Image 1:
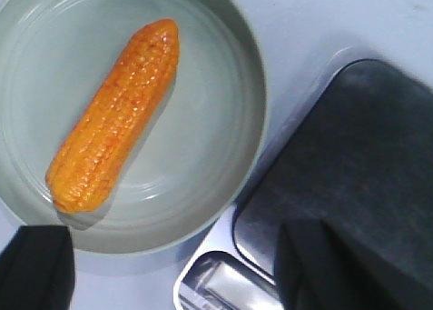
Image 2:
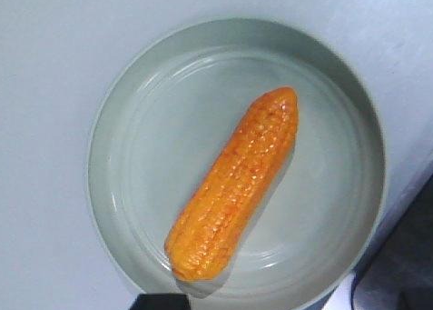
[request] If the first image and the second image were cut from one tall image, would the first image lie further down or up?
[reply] down
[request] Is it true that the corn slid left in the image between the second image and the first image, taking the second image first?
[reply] yes
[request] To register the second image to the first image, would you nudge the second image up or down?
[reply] up
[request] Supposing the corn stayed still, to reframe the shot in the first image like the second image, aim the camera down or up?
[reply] up
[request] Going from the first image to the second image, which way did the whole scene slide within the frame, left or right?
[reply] right
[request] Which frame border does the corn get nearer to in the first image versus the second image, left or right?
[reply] left
